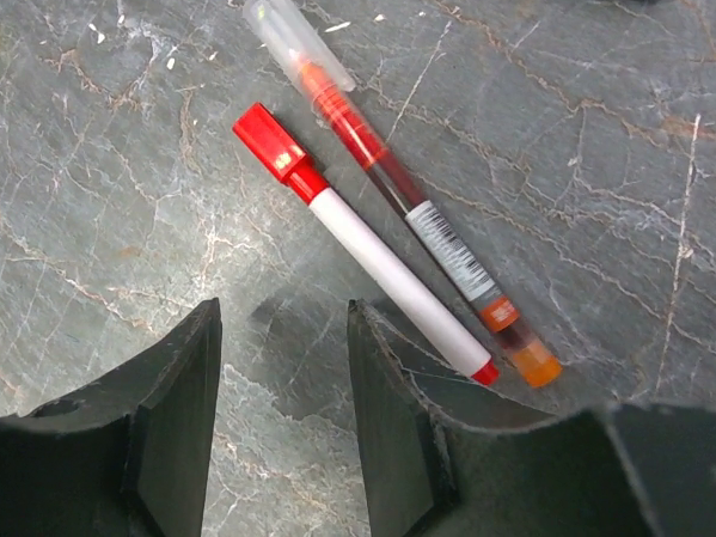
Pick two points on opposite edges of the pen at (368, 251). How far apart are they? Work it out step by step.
Physical size ≈ 10.7 cm
Endpoints: (243, 114), (489, 383)
Size in pixels = √((489 - 243)² + (383 - 114)²) = 365 px
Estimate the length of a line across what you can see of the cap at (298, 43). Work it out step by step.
Physical size ≈ 1.5 cm
Endpoints: (276, 61), (314, 31)
Size in pixels = √((314 - 276)² + (61 - 31)²) = 48 px
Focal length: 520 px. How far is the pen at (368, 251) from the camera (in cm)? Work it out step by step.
Depth = focal length · physical size / size in pixels = 520 · 10.7 / 365 = 15.2 cm
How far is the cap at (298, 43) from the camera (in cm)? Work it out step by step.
Depth = focal length · physical size / size in pixels = 520 · 1.5 / 48 = 16.2 cm
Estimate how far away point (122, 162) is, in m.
0.183
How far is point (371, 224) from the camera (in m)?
0.158
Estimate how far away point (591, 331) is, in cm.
14.0
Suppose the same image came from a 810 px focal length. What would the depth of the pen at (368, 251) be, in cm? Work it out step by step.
Depth = focal length · physical size / size in pixels = 810 · 10.7 / 365 = 23.7 cm
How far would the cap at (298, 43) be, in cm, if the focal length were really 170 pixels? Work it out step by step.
Depth = focal length · physical size / size in pixels = 170 · 1.5 / 48 = 5.3 cm
